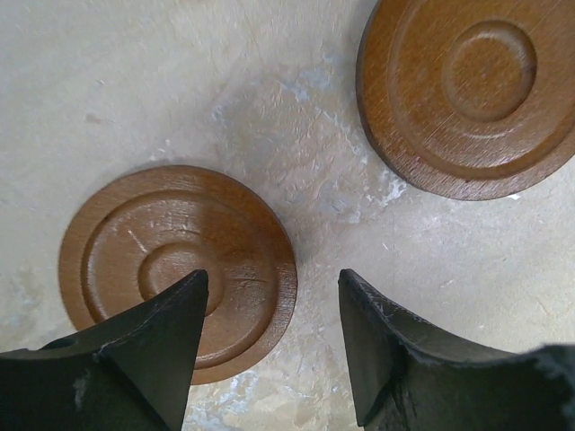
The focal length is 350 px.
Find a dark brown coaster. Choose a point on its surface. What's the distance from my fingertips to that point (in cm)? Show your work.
Where the fingertips would meet: pixel (272, 277), depth ≈ 14.8 cm
Dark brown coaster: pixel (163, 224), depth ≈ 15.7 cm
Forward = object depth − fingertip depth = 15.7 − 14.8 = 0.9 cm
Right of the fingertips ≈ -5.0 cm
Down from the fingertips ≈ -2.2 cm
Straight-line distance = √(forward² + right² + down²) = √(0.9² + (-5.0)² + (-2.2)²) = 5.5 cm
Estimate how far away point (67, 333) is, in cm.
17.7
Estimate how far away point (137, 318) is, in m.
0.090
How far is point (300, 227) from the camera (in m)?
0.168
